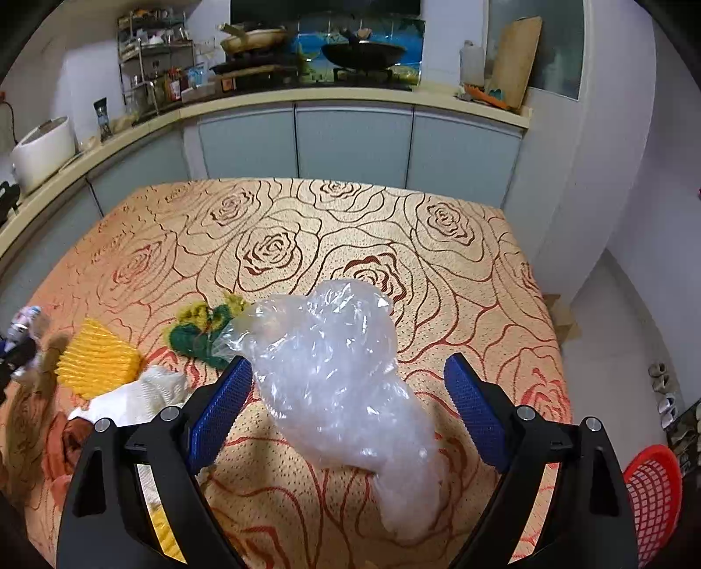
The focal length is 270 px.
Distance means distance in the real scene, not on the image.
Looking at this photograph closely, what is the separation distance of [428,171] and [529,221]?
37.2cm

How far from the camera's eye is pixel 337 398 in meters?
0.095

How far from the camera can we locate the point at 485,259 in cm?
24.2

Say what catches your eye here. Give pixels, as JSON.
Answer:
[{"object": "clear plastic bag", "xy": [338, 372]}]

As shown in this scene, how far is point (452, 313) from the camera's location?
0.195 meters

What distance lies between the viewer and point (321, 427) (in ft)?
0.307

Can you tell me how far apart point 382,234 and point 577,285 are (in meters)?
0.944

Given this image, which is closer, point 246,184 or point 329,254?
point 329,254

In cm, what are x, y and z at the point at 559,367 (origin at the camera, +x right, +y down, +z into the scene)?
(16.4, 6.2, 15.5)

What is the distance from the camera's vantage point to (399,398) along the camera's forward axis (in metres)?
0.097

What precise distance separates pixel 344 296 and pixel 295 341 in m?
0.027

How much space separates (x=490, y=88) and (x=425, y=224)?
0.967 metres

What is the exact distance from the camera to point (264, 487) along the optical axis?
11.0cm

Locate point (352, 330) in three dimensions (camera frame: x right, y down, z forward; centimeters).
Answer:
(0.1, 1.6, 10.0)

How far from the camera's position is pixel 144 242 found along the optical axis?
263 millimetres

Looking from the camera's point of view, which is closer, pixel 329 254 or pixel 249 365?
pixel 249 365

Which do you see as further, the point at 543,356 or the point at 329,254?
the point at 329,254

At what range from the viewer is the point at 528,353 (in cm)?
16.7
